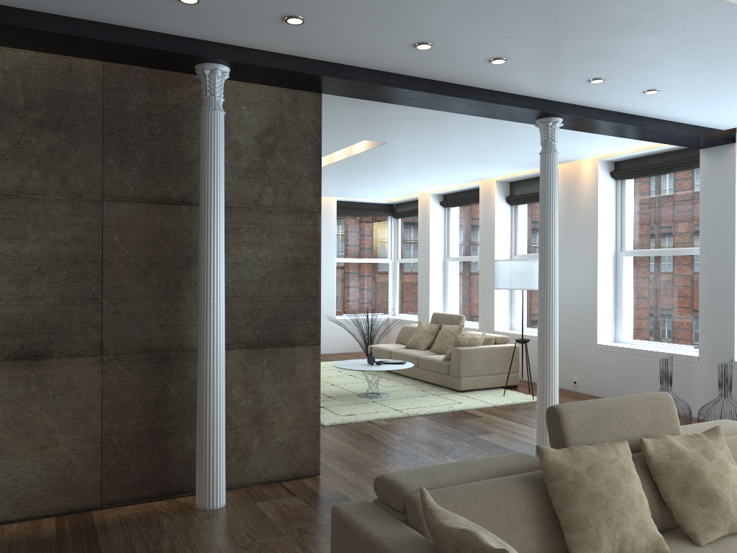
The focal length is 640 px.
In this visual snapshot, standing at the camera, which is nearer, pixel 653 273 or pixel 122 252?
pixel 122 252

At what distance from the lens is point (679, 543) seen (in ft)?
8.90

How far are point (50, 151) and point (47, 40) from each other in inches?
26.0

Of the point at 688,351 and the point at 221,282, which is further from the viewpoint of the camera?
the point at 688,351

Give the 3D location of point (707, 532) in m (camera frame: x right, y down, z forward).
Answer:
(1.44, 1.09, 2.72)

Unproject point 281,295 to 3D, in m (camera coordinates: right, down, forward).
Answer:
(-0.64, 0.14, 4.70)

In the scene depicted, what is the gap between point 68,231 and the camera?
4039 mm

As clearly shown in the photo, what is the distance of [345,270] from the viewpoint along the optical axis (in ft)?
42.0

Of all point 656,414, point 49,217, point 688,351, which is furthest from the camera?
point 688,351

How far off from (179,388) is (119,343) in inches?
19.9

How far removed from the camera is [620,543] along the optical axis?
2.53 m

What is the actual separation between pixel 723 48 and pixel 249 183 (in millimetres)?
3274

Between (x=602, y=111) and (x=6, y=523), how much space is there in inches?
216

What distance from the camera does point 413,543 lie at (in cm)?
224

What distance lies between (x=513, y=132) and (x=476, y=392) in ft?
11.2

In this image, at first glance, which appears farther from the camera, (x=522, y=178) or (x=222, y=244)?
(x=522, y=178)

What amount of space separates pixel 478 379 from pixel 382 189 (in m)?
4.06

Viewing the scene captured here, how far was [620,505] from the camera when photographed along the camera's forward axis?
8.42 feet

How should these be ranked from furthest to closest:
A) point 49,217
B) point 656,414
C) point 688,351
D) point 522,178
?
point 522,178
point 688,351
point 49,217
point 656,414

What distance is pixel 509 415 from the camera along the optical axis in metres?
7.01

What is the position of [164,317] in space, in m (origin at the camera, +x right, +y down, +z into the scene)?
(-1.38, 0.28, 4.31)

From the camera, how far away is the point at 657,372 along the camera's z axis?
729 centimetres

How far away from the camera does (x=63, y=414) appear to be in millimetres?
4031
